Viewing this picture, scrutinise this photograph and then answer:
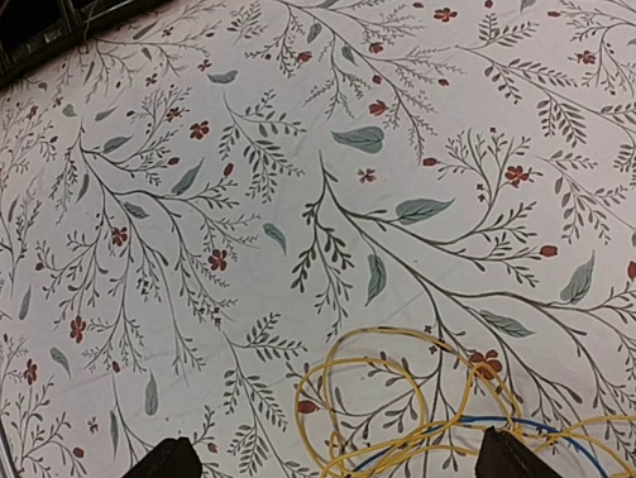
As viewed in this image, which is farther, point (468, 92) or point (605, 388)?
point (468, 92)

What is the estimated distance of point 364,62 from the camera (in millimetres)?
281

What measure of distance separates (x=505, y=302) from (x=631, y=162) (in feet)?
0.393

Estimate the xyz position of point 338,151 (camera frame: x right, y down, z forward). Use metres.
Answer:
(0.012, -0.054, 0.261)

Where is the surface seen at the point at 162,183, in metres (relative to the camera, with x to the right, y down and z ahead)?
(-0.111, -0.039, 0.292)

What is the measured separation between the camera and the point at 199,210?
0.274 metres

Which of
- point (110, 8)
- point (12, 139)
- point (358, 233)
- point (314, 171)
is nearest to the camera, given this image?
point (358, 233)

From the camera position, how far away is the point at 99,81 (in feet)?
1.206

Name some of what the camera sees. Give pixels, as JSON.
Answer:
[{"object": "blue cable", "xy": [535, 424]}]

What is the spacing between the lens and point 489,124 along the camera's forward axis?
0.785ft

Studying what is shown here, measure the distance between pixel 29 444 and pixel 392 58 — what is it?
0.388 metres

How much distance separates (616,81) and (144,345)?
13.85 inches

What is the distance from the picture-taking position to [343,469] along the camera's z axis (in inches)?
7.63

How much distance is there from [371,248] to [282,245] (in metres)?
0.051

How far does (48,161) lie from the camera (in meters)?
0.348

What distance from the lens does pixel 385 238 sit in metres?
0.233

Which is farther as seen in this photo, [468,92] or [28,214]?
[28,214]

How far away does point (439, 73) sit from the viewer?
262 mm
